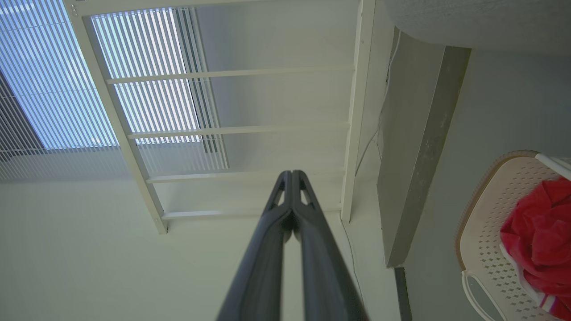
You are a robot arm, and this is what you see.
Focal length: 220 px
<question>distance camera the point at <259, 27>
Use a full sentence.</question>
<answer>The distance between the camera and the point at <259, 27> comes out to 82.0 centimeters.</answer>
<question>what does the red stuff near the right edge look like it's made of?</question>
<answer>it looks like soft fabric.</answer>
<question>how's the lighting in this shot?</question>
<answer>it's fairly dim and hazy, with the brightest light coming from the upper left.</answer>
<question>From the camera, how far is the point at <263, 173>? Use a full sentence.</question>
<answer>Seen from the camera, the point at <263, 173> lies at a depth of 87.1 centimeters.</answer>
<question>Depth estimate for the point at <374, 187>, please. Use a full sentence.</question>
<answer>Seen from the camera, the point at <374, 187> lies at a depth of 103.6 centimeters.</answer>
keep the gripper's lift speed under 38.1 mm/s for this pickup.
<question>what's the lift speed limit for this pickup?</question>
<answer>38.1 mm/s</answer>
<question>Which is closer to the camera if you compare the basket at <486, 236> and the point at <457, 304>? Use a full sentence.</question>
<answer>Between the point at <457, 304> and the basket at <486, 236>, the nearer to the camera turns out to be the basket at <486, 236>.</answer>
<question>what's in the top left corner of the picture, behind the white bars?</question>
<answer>a window with blinds</answer>
